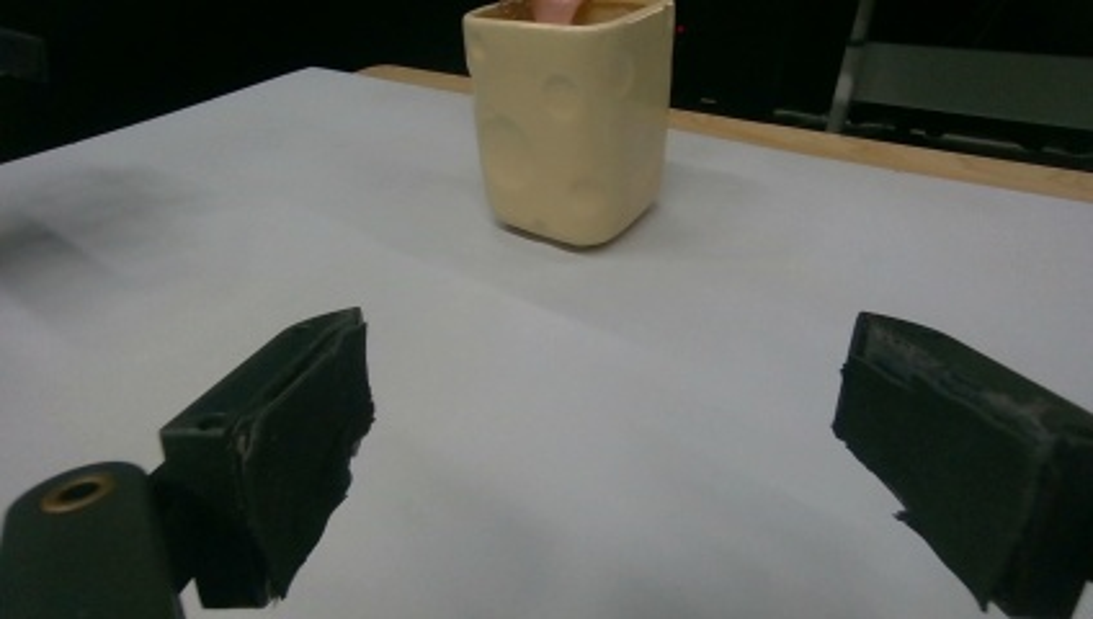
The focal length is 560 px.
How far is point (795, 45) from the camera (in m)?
1.539
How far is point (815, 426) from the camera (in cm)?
19.9
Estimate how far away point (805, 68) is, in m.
1.571
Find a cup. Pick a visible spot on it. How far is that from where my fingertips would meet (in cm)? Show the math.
Where the fingertips would meet: pixel (590, 341), depth ~ 11.2 cm
Cup: pixel (570, 83), depth ~ 24.0 cm
Ahead = object depth - fingertip depth = 24.0 - 11.2 = 12.8 cm
Right of the fingertips ~ 0.2 cm
Down from the fingertips ~ -10.3 cm
Straight-line distance = sqrt(ahead**2 + right**2 + down**2) = sqrt(12.8**2 + 0.2**2 + (-10.3)**2) = 16.4 cm
